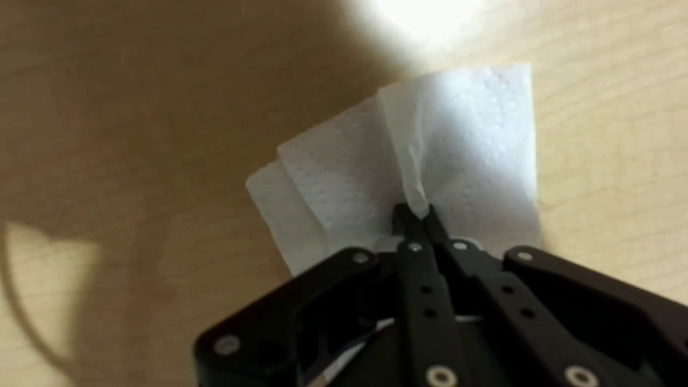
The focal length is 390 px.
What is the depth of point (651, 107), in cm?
16.8
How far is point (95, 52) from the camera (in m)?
0.15
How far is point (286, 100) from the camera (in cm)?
16.0
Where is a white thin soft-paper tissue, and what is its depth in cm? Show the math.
Pixel: (479, 144)
Edge pixels: (246, 184), (535, 156)
Apparent span = sqrt((535 - 246)^2 + (184 - 156)^2) = 290 px
True span: about 12.4 cm
Depth = focal length * true span / apparent span = 390 * 12.4 / 290 = 16.7 cm
